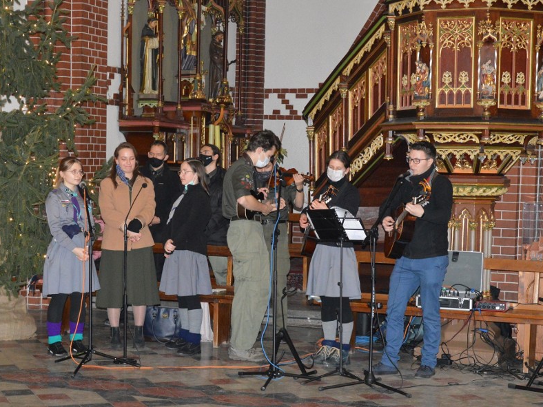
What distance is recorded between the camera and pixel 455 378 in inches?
324

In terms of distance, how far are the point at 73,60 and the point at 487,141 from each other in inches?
203

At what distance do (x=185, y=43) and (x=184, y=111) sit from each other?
121cm

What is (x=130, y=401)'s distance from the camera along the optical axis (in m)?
7.05

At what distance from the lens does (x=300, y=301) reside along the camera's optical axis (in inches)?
449

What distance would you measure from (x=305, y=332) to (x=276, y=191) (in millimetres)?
2657

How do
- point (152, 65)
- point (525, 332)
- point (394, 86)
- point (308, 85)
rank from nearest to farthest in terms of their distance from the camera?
point (525, 332), point (394, 86), point (152, 65), point (308, 85)

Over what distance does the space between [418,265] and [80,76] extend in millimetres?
5402

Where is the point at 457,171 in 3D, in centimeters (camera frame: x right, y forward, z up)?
(211, 1031, 37)

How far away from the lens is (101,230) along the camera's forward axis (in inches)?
422

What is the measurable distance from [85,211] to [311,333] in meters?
3.33

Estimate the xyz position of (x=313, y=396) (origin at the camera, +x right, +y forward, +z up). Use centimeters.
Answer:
(34, 735, -155)

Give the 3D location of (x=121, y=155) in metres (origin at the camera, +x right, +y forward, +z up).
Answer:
(-1.44, 8.73, 0.46)

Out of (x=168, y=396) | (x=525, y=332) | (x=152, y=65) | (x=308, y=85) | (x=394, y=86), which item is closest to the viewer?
(x=168, y=396)

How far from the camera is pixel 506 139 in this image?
32.6 ft

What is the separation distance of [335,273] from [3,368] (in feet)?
10.2

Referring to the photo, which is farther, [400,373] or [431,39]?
[431,39]

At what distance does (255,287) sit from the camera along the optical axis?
8.39 meters

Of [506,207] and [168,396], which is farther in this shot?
[506,207]

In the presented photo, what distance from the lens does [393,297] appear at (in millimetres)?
8247

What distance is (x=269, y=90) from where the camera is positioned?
16.4 meters

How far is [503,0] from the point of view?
31.8ft

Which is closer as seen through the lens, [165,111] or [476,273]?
[476,273]
